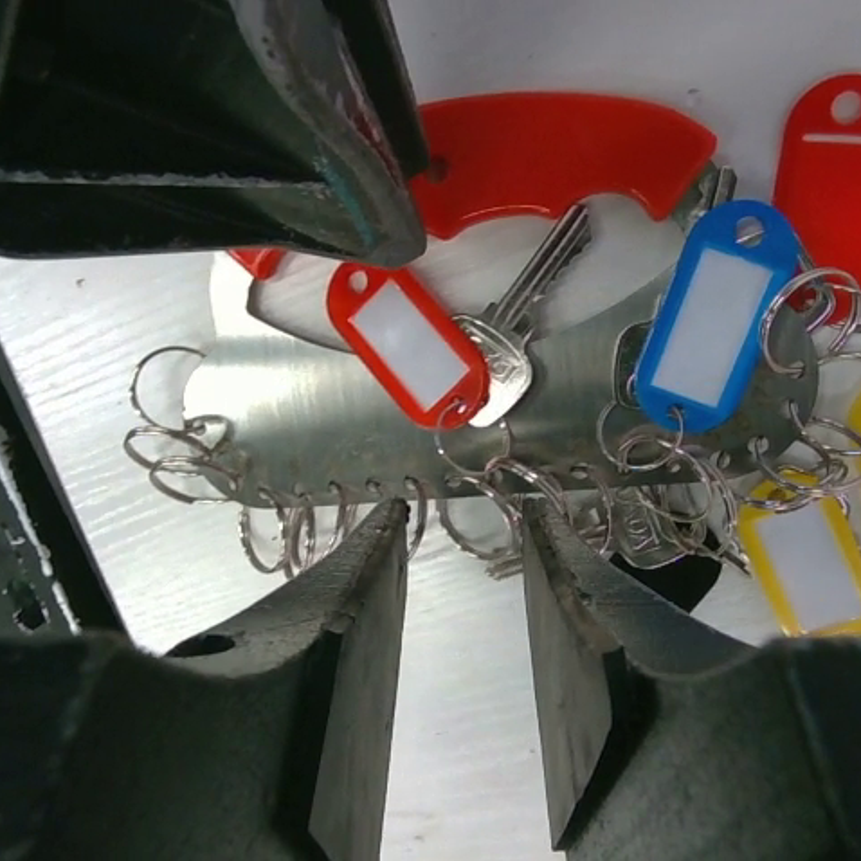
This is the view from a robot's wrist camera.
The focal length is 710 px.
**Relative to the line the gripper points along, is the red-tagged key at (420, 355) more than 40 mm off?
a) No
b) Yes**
a

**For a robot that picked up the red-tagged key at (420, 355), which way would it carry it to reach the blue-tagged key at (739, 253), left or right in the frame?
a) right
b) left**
a

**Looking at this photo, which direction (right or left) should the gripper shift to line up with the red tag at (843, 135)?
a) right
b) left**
a

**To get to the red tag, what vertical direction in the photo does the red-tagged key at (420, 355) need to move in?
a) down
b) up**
b

